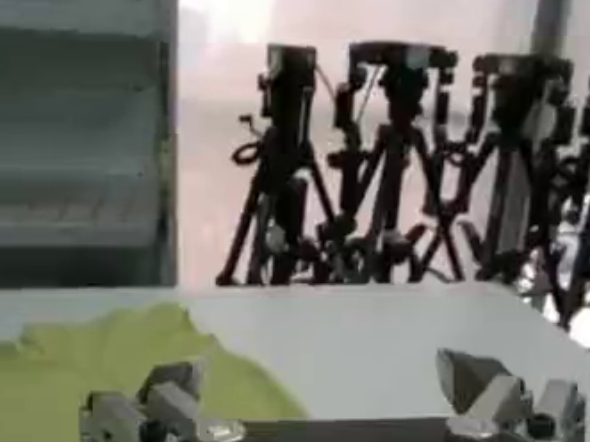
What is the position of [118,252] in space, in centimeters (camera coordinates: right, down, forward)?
(-42.1, 7.6, 142.3)

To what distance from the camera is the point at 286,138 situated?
1230 mm

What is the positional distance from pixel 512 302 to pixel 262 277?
2.058 feet

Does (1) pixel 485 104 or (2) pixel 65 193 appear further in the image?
(1) pixel 485 104

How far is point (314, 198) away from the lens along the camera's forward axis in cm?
134.3

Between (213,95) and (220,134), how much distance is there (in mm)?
99

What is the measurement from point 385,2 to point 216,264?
2.818ft

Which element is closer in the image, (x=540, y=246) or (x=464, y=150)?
(x=540, y=246)

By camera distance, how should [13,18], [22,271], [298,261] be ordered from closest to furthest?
[13,18] → [298,261] → [22,271]

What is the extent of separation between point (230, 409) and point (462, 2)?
1.57 meters

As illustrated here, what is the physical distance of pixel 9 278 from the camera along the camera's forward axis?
54.47 inches

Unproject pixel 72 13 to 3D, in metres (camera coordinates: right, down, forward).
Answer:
(-0.364, -0.338, 0.987)

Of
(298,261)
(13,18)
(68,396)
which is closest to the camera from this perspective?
(68,396)

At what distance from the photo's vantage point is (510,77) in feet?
4.29

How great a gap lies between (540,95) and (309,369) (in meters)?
1.07

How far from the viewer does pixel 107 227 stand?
1.07 meters

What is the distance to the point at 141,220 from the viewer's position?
1.11m

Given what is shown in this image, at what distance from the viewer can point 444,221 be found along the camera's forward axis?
4.558 feet

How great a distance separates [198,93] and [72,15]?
53.3cm

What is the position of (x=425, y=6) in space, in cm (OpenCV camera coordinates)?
(36.8, -60.4, 167.7)

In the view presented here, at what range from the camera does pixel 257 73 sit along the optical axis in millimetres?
1557

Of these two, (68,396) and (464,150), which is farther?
(464,150)

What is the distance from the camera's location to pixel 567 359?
0.55 metres
